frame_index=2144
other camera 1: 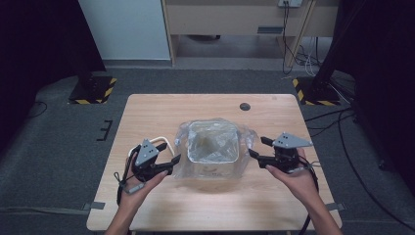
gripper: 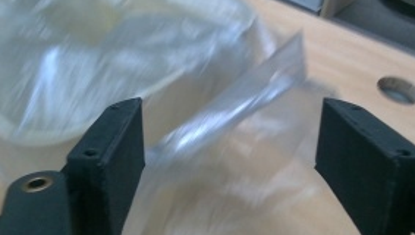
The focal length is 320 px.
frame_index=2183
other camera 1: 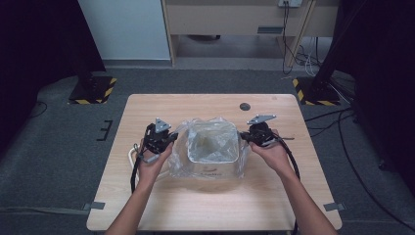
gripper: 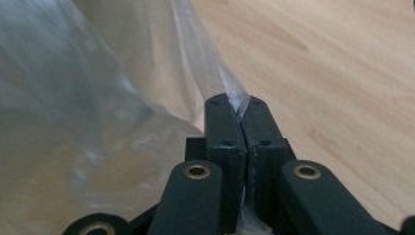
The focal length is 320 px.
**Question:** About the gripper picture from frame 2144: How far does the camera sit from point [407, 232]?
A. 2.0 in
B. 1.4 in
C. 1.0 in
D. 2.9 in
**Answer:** D

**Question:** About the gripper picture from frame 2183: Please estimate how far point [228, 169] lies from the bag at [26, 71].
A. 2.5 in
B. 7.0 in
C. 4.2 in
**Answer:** B

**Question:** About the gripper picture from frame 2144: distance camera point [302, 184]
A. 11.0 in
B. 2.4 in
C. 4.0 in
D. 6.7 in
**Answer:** A

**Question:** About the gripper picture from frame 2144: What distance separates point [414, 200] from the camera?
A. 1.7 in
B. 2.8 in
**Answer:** B

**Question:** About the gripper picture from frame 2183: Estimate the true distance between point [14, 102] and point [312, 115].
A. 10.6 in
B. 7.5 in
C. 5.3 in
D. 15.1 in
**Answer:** B

